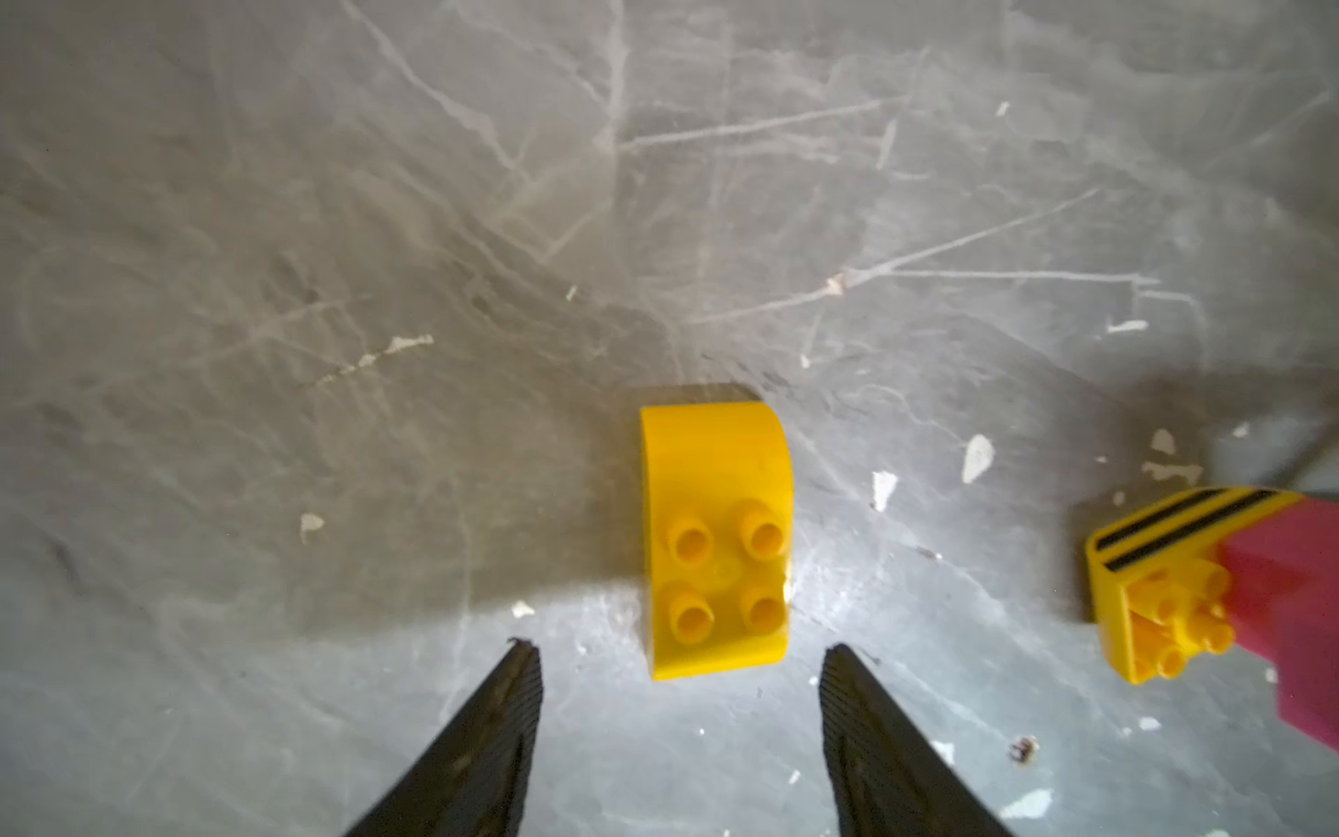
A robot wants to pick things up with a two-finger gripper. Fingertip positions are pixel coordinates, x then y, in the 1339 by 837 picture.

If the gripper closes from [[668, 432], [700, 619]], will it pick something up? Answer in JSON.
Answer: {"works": false, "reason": "too_narrow"}

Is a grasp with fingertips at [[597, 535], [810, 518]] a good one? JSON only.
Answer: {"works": true}

